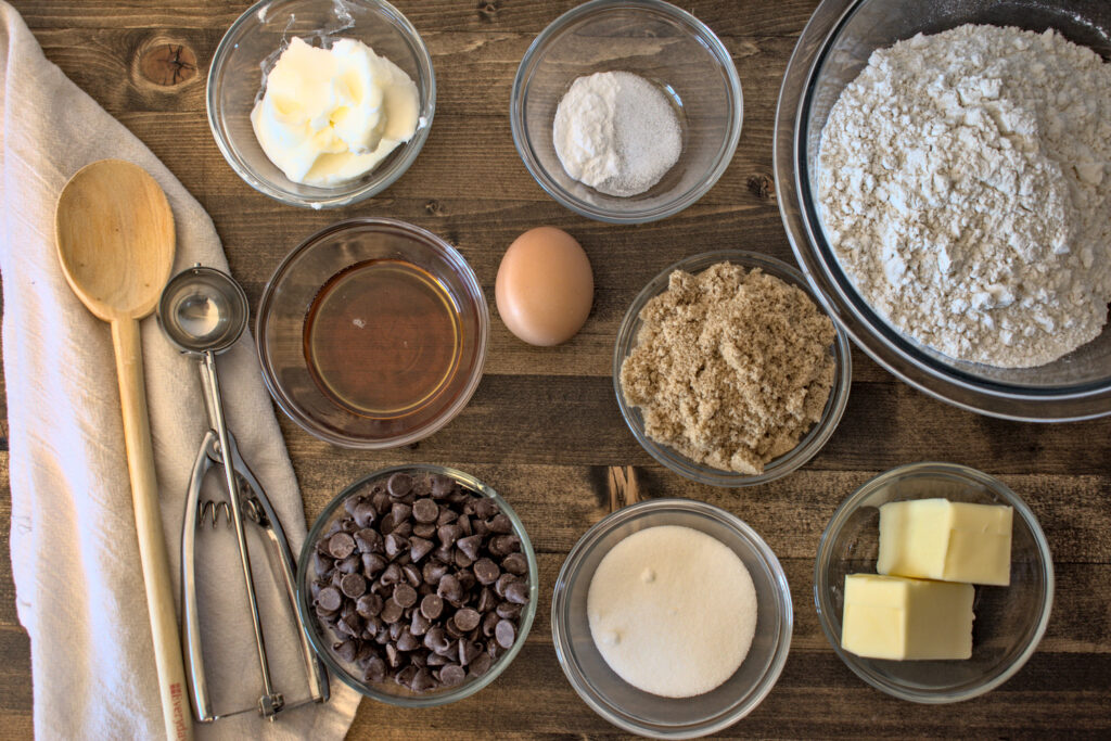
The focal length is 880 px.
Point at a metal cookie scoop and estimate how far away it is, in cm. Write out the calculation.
Location: (204, 336)
Edge pixels: (198, 264), (265, 716)
Size in pixels = √((265 - 198)² + (716 - 264)²) = 457 px
Actual size ≈ 22.1 cm
Depth = focal length · actual size / size in pixels = 880 · 22.1 / 457 = 42.6 cm
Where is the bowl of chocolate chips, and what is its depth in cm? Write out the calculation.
Location: (418, 586)
Edge pixels: (378, 699), (458, 472)
Size in pixels = √((458 - 378)² + (699 - 472)²) = 241 px
Actual size ≈ 10.8 cm
Depth = focal length · actual size / size in pixels = 880 · 10.8 / 241 = 39.4 cm
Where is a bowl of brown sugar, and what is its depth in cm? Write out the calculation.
Location: (731, 368)
Edge pixels: (647, 285), (816, 452)
Size in pixels = √((816 - 647)² + (452 - 285)²) = 238 px
Actual size ≈ 10.9 cm
Depth = focal length · actual size / size in pixels = 880 · 10.9 / 238 = 40.3 cm
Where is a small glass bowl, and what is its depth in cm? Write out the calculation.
Location: (992, 604)
Edge pixels: (845, 500), (1025, 660)
Size in pixels = √((1025 - 845)² + (660 - 500)²) = 241 px
Actual size ≈ 11.4 cm
Depth = focal length · actual size / size in pixels = 880 · 11.4 / 241 = 41.6 cm
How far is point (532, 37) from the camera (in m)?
0.437
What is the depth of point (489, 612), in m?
0.391
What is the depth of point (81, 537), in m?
0.420
